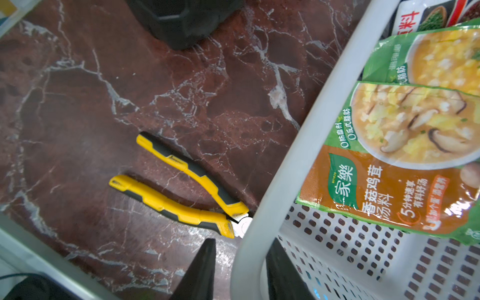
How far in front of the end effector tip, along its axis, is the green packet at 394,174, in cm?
5.9 cm

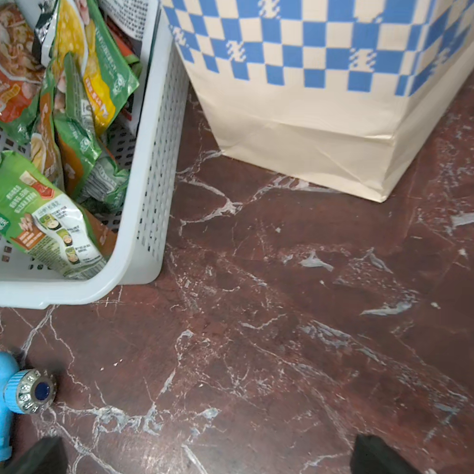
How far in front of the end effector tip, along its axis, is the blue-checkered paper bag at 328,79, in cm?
13.5 cm

